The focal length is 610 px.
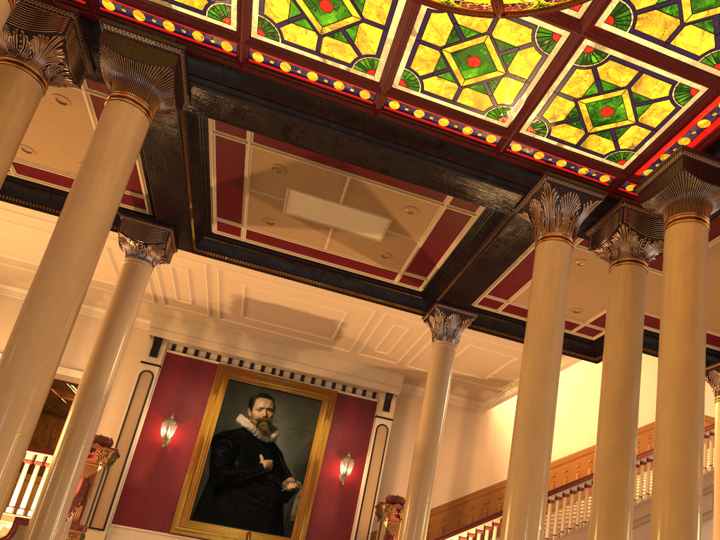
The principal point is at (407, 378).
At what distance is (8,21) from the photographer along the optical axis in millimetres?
4671

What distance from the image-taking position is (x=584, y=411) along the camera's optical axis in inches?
594

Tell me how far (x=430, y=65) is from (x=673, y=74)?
195 centimetres

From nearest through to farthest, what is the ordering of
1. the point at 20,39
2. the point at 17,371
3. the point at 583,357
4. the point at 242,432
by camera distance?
the point at 17,371
the point at 20,39
the point at 583,357
the point at 242,432

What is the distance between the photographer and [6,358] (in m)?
4.21

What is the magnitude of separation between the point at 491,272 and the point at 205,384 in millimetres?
7195

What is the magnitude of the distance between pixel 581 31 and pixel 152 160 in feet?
14.8

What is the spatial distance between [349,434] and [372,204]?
670 cm

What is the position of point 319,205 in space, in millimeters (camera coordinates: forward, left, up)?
(7433, 1107, 2107)

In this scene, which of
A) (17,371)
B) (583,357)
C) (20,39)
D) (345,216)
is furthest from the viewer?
(583,357)

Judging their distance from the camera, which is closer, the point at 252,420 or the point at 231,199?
the point at 231,199

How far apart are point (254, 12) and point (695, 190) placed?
13.0ft

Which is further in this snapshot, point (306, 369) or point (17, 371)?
point (306, 369)

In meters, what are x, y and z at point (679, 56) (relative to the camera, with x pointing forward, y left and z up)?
(4.68, -2.05, 2.47)

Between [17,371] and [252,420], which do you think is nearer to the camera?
[17,371]

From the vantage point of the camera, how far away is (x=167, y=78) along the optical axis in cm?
503

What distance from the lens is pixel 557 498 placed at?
32.9 ft

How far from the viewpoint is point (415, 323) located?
1063cm

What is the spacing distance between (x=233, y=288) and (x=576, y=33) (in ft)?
24.0

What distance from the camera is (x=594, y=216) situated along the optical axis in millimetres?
6299

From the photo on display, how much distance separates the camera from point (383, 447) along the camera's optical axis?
42.8 ft

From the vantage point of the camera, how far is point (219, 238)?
8.52 meters

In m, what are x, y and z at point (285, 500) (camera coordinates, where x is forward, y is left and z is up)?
(12.30, 2.44, -2.45)
